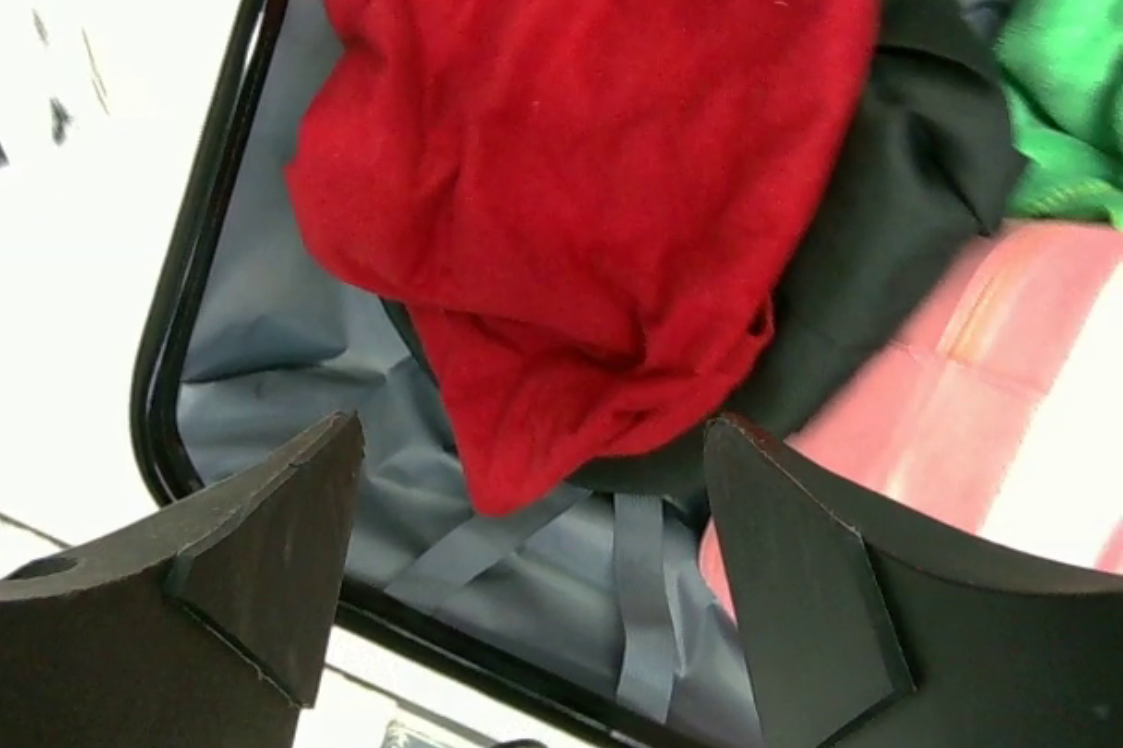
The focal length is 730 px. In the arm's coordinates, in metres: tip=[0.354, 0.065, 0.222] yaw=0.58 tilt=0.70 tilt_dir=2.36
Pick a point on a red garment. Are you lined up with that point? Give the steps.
Red garment: pixel (588, 168)
Spot straight below the gripper: (600, 310)
Error right in the picture ≈ -0.006 m
Error up in the picture ≈ 0.057 m
Picture right, in the arm's axes = (cos(yaw), sin(yaw)) = (cos(0.58), sin(0.58)) = (0.836, 0.548)
Picture up, in the arm's axes = (-sin(yaw), cos(yaw)) = (-0.548, 0.836)
Move = error right * picture right + error up * picture up = -0.006 * (0.836, 0.548) + 0.057 * (-0.548, 0.836) = (-0.036, 0.044) m
Goal = tip + move = (0.354, 0.065) + (-0.036, 0.044) = (0.318, 0.109) m
Length of the move = sqrt((-0.036)^2 + 0.044^2) = 0.057 m
Lined up (within 0.02 m)? 0.057 >= 0.02, so no
